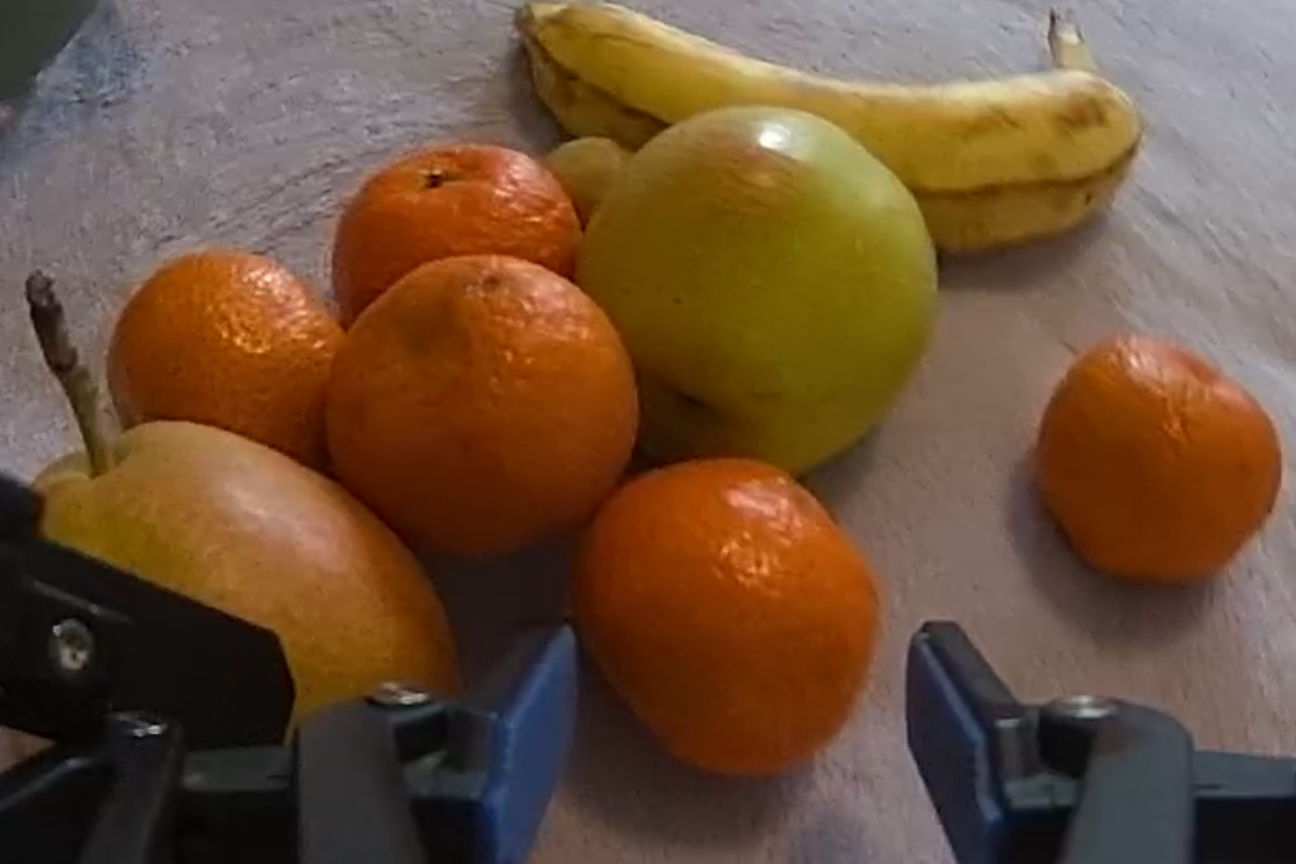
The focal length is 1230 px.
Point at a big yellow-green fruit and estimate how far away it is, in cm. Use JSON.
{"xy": [757, 259], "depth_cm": 19.5}
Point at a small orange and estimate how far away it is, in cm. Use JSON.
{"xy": [721, 596], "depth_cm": 17.1}
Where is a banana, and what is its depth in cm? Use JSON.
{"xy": [1001, 163], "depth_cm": 25.7}
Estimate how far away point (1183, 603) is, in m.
0.222
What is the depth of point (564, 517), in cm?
17.9
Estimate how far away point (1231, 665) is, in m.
0.216
